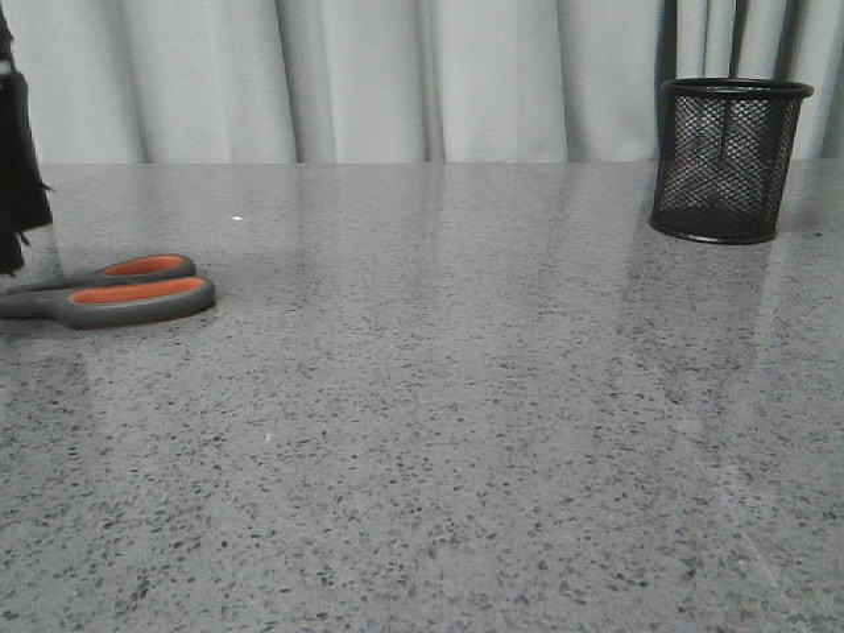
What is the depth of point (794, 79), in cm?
68.0
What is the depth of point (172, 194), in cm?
72.3
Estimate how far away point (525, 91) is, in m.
0.64
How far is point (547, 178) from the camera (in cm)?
67.2
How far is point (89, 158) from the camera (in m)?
0.67
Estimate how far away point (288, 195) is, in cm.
68.7
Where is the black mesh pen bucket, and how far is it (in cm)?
(727, 183), 41.0 cm
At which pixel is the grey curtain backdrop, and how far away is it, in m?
(226, 81), 0.639 m
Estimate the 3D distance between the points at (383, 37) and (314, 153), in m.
0.15
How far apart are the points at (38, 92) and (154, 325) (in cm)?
47.0
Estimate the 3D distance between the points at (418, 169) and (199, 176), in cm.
24.2
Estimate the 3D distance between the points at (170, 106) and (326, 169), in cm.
17.6
